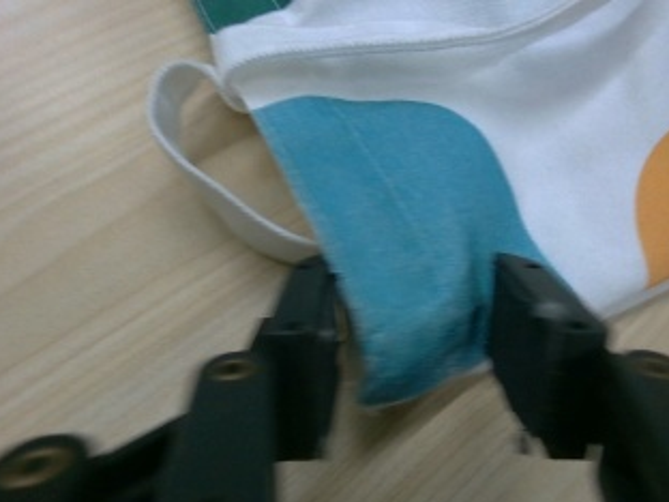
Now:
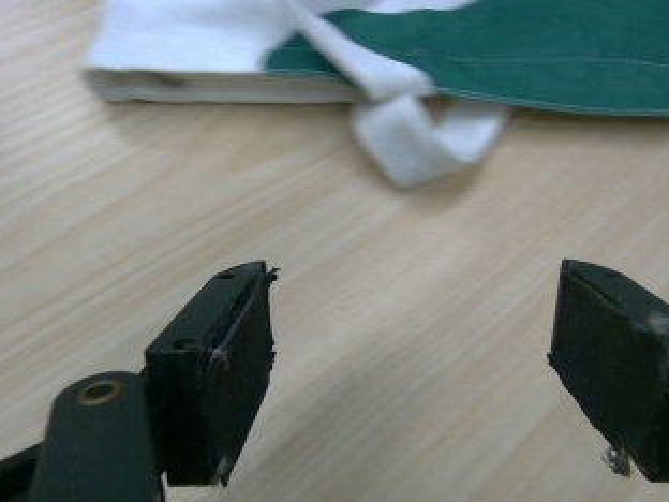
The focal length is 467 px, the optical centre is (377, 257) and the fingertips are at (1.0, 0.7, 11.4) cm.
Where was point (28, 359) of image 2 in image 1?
[21, 422]
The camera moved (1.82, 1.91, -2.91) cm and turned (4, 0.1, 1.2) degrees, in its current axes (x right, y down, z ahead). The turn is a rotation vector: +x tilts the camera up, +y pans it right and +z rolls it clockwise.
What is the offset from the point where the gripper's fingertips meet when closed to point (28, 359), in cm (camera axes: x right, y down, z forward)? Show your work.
Same point in image 1: (21, 422)
Lens distortion: small
Corrected for the turn = (21, 422) rotated by (-4, -0.1, -1.2) degrees = (14, 468)
Shift in y = 468 − 359 = 109 px
Pixels from centre = 468 − 257 = 211 px
Depth = (focal length × move down − pixels from centre × move ahead) ÷ shift = (467 × 1.91 − 211 × (-2.91)) ÷ 109 = (891.97 − (-614.01)) ÷ 109 = 1505.98 ÷ 109 = 13.8 cm
Right of the camera = (x − centre x) × depth ÷ focal length = (28 − 377) × 13.8 ÷ 467 = -10.3 cm
Down from the camera = (y − centre y) × depth ÷ focal length = (359 − 257) × 13.8 ÷ 467 = 3.0 cm
From the fingertips = (right, down, depth) − fingertips = (-10.3, 3.0, 13.8) − (1.0, 0.7, 11.4) = (-11.3, 2.3, 2.4) cm
Is that point where the fingertips would close? no
